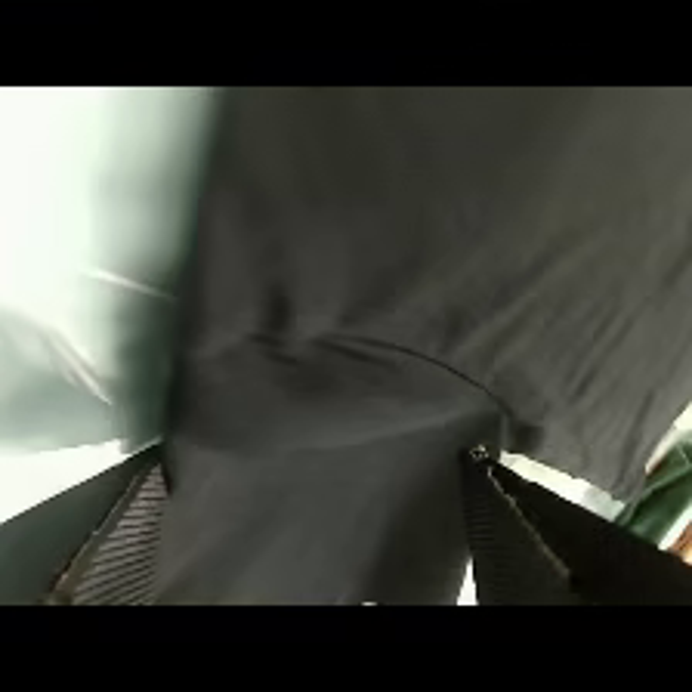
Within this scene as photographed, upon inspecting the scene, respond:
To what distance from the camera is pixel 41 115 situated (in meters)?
0.113

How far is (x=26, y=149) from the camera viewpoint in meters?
0.114

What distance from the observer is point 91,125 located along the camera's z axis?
11.8 centimetres

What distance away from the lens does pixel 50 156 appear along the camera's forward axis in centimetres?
11.7

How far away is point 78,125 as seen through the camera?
117mm

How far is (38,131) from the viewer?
0.373 ft

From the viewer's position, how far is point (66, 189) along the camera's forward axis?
12.2 centimetres

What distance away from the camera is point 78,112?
116 millimetres

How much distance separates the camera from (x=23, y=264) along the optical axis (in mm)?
124
